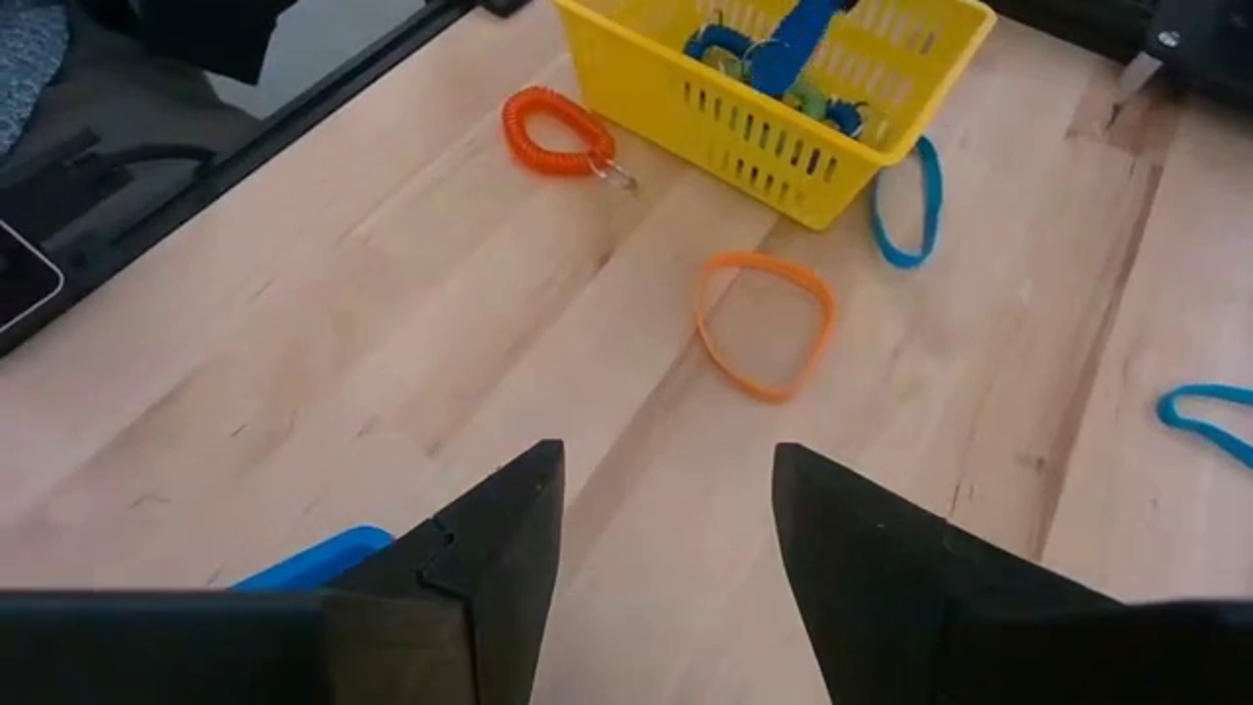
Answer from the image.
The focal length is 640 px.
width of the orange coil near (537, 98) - 4.5 cm
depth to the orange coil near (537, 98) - 29.0 cm
